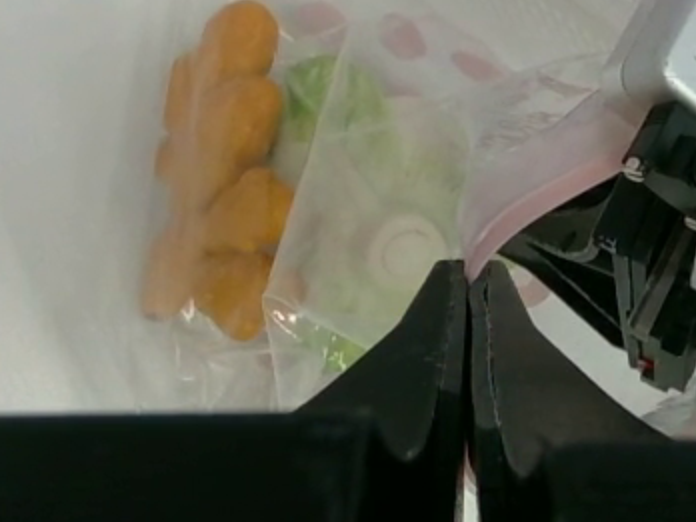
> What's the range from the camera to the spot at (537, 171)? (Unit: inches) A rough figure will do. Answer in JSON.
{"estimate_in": 7}
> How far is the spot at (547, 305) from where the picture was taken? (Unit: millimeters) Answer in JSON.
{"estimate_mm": 402}
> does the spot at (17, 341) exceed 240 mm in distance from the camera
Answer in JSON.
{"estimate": true}
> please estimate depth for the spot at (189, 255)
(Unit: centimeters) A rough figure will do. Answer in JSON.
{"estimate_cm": 35}
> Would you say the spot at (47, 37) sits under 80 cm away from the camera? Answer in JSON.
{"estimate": true}
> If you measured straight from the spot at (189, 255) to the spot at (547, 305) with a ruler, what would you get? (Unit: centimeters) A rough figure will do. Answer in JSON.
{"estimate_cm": 18}
